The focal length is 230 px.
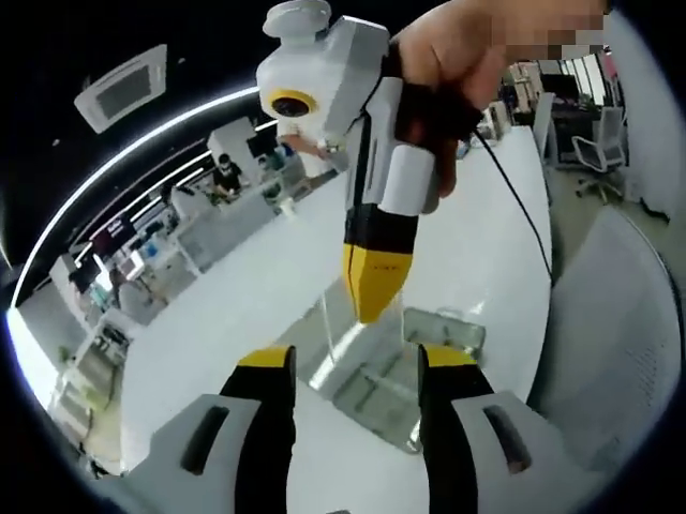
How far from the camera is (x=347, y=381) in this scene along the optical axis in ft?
0.757

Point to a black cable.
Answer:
(523,203)

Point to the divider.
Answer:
[340, 339]

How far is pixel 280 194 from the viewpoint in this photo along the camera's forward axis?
2712 mm

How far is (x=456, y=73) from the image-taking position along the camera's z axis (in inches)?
3.54

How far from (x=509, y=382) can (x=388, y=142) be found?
0.277m

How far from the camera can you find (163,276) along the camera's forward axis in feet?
6.067

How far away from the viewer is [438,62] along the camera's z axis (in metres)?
0.084

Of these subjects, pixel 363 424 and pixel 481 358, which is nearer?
pixel 363 424

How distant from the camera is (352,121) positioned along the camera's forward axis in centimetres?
13.0

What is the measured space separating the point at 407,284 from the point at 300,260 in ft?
1.151

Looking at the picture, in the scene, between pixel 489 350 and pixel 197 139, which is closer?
pixel 489 350

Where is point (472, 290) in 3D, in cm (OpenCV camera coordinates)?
(19.1, 6.7, 32.4)

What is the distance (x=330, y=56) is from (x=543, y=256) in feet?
1.329

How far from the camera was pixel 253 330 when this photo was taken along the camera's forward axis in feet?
1.457

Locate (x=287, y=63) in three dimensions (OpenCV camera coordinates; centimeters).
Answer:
(-3.2, -9.3, 8.3)

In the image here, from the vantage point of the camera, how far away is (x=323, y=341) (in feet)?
0.959

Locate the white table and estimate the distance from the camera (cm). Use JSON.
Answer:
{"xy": [257, 301], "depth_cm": 54.1}

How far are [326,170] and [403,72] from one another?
1599 millimetres

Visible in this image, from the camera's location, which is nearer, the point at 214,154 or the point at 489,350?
the point at 489,350

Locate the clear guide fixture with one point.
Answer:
(376,394)
